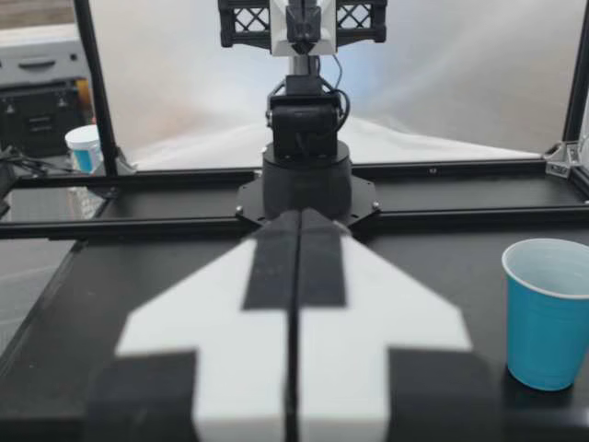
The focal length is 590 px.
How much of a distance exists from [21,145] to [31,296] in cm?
290.3

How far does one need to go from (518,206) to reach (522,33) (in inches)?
11.67

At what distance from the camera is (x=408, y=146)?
3.345 feet

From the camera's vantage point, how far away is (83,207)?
35.81 inches

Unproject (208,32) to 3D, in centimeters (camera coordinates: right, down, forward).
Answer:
(-13.1, -31.0, 92.0)

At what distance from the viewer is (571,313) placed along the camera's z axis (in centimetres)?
48.6

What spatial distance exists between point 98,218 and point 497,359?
1.947ft

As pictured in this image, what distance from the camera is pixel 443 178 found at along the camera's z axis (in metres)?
0.977

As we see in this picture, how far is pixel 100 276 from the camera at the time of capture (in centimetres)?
73.0

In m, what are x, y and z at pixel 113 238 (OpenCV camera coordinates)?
(-0.249, 0.012, 0.821)

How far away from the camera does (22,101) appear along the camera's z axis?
3173mm

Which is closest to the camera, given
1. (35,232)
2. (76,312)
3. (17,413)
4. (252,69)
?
(17,413)

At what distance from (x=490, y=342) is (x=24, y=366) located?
470mm

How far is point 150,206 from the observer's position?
0.908 metres

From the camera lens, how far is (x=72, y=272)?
0.743 meters

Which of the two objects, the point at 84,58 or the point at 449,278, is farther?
the point at 84,58

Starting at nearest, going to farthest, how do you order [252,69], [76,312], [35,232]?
[76,312] → [35,232] → [252,69]

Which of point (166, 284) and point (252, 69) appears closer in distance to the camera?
point (166, 284)

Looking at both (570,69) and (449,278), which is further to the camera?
(570,69)

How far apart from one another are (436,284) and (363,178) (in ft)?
1.085

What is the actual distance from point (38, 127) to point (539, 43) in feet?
9.649

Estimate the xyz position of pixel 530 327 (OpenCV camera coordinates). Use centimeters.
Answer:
(21.0, 8.6, 51.5)

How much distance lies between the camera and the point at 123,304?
67.5 centimetres
